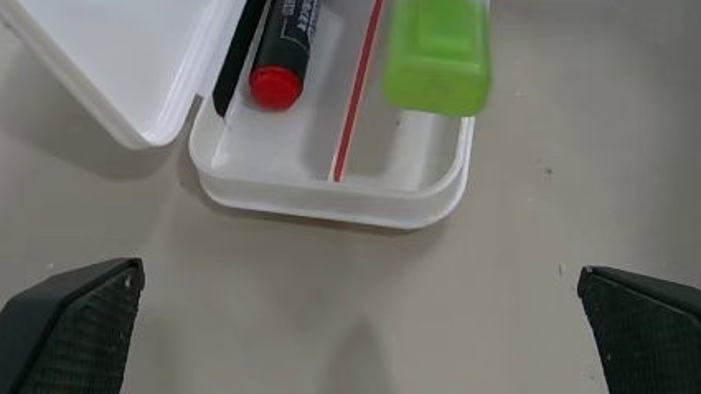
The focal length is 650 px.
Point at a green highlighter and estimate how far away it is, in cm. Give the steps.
Location: (439, 66)
Edge pixels: (396, 2), (488, 12)
Size in the image = √((488 − 396)² + (12 − 2)²) = 93 px
Physical size ≈ 2.1 cm
Depth = focal length × physical size ÷ size in the image = 650 × 2.1 ÷ 93 = 14.7 cm
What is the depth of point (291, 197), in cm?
20.3
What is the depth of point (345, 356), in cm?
18.1
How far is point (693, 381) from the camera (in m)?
0.074
